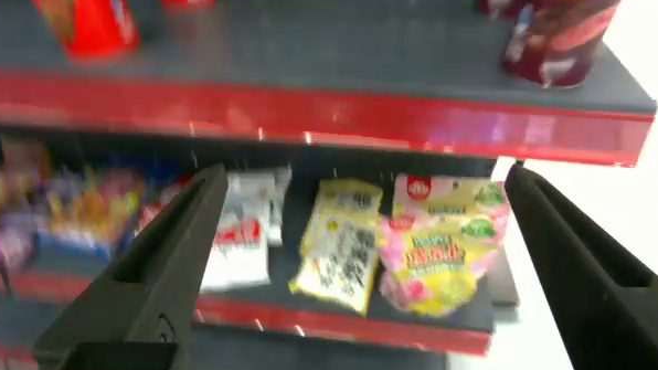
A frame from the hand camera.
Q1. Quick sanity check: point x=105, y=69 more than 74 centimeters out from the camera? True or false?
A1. false

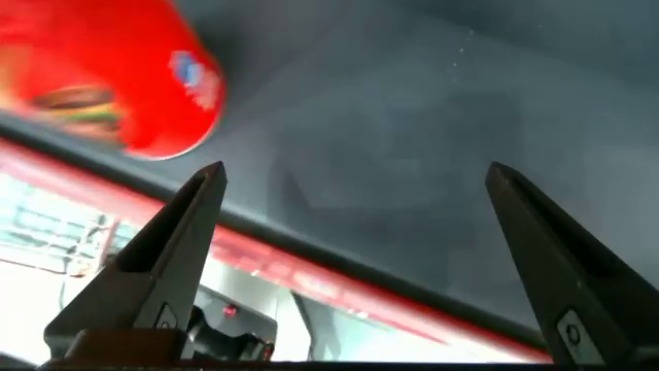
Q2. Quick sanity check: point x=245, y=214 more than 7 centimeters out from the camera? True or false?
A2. true

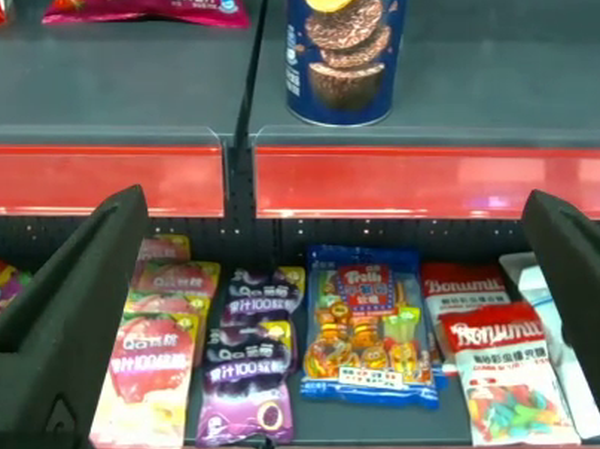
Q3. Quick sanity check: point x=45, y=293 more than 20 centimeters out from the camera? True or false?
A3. false

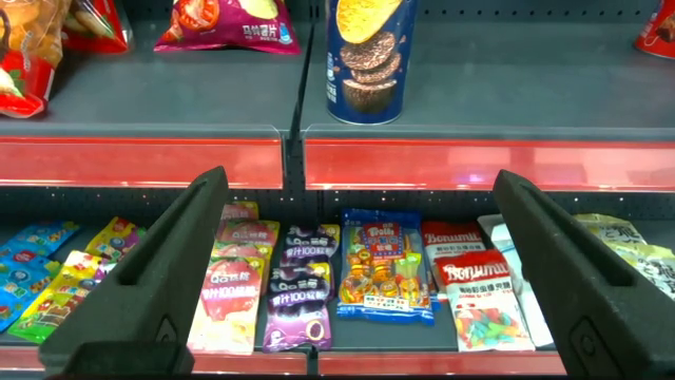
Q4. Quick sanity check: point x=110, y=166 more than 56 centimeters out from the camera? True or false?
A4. false

